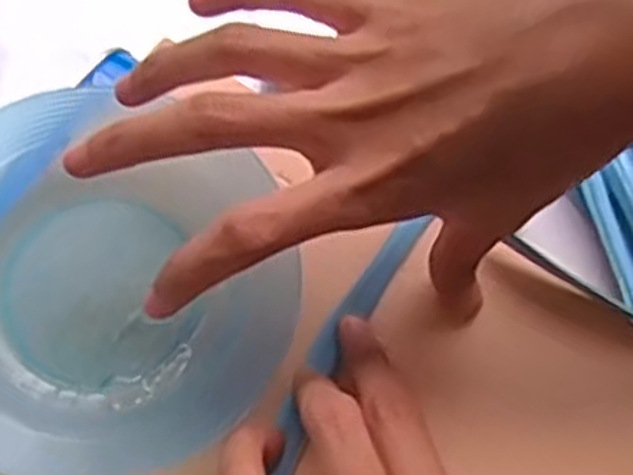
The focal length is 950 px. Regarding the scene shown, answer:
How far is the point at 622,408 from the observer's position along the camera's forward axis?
1.035 ft

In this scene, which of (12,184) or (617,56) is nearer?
(617,56)

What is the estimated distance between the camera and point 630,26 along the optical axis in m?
0.231

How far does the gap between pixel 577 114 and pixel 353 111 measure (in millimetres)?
59

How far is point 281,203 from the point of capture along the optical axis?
0.846 feet

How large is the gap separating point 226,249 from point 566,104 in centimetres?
9.5

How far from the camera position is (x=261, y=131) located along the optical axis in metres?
0.261

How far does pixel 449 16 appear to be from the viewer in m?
0.260

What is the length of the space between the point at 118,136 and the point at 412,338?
121mm

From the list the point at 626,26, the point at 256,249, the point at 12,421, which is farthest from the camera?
the point at 12,421

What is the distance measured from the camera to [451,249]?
0.302m

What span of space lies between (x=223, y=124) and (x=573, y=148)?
0.302 feet

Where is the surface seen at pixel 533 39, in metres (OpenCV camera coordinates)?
(0.054, -0.049, 0.241)

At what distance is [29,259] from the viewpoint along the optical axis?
0.315 metres

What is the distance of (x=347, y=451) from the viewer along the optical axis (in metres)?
0.261

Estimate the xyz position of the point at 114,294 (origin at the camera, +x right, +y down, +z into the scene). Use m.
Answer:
(-0.069, 0.019, 0.320)

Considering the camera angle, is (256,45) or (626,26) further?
(256,45)

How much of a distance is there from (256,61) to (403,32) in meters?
0.042

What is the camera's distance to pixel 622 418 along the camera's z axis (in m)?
0.315

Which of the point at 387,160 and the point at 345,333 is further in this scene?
the point at 345,333

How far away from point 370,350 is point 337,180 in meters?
0.072

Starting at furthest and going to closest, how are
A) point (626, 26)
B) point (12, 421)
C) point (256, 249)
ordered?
point (12, 421) → point (256, 249) → point (626, 26)

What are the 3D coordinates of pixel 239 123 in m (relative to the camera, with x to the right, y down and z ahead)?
(-0.021, -0.031, 0.258)
